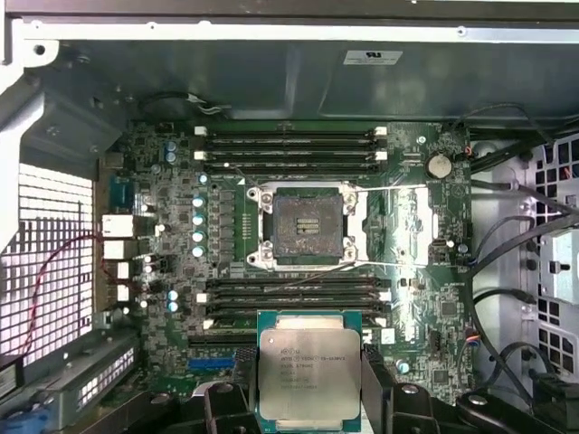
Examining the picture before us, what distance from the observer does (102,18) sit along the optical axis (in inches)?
6.13

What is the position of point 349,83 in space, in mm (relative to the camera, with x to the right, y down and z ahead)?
(41, -90, 236)

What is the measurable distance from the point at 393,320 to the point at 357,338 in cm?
17.1

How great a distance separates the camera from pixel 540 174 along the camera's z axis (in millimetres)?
314

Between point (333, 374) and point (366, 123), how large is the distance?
221 mm

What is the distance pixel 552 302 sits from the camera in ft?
0.984

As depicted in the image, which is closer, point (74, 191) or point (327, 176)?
point (74, 191)

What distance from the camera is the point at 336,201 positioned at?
304mm

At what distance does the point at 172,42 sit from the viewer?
160 mm

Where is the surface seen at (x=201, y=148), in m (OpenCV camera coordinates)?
(-0.070, -0.058, 0.289)

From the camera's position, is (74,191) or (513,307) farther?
(513,307)

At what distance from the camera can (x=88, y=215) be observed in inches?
10.25

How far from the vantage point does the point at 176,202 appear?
11.93 inches

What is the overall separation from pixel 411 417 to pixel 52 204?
22.4cm

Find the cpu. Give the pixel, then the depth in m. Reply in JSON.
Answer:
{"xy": [309, 363], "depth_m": 0.150}

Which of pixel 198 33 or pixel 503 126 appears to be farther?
pixel 503 126

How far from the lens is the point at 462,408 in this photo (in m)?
0.104

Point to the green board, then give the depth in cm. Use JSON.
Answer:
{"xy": [416, 297], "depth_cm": 30.8}

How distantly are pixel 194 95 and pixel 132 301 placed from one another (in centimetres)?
17.4

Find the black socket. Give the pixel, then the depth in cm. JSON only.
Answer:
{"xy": [308, 225], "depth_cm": 30.4}
